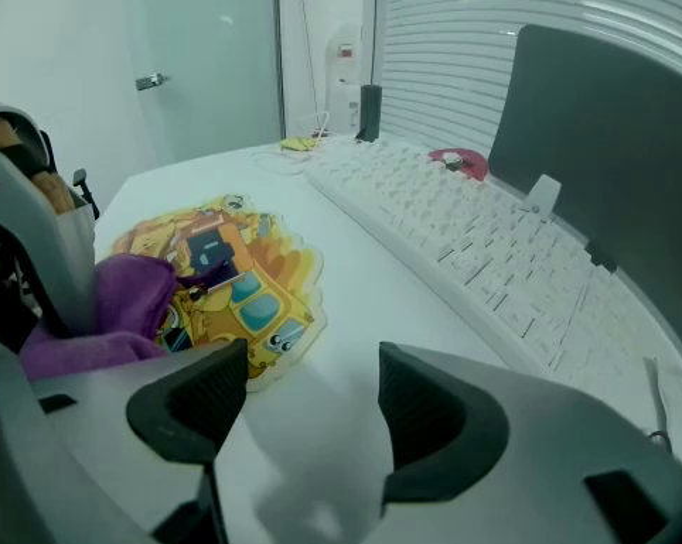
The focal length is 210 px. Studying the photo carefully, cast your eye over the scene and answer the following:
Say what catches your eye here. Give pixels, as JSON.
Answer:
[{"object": "cloth", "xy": [111, 305]}]

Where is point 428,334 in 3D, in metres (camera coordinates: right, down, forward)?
(0.056, 0.040, 0.135)

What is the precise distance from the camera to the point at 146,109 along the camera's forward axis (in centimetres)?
71.1

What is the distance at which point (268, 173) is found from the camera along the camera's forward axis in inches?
10.82

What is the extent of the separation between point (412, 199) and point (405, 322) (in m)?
0.107

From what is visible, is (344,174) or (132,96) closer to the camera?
(344,174)

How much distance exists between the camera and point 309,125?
4.821 feet

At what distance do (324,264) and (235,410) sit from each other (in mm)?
113

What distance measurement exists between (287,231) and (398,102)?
1.628 feet

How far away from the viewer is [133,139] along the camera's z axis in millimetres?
776

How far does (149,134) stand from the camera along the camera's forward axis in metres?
0.817

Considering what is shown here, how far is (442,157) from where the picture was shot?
0.284 metres

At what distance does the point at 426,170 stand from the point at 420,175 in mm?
17

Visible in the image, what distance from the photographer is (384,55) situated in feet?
1.257

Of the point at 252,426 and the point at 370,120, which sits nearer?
the point at 252,426

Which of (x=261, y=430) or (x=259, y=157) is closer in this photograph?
(x=261, y=430)

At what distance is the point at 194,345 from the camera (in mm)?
110

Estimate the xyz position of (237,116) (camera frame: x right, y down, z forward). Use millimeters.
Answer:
(-641, -982, 1026)
